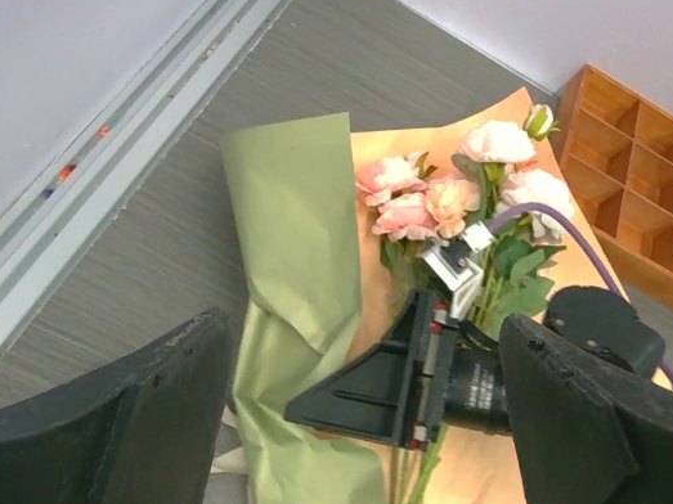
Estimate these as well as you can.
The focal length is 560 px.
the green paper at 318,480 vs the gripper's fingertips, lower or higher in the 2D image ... lower
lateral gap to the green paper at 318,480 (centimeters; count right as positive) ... -3.8
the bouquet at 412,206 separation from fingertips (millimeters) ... 372
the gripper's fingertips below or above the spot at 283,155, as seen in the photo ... below
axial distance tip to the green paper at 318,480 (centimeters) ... 5.5
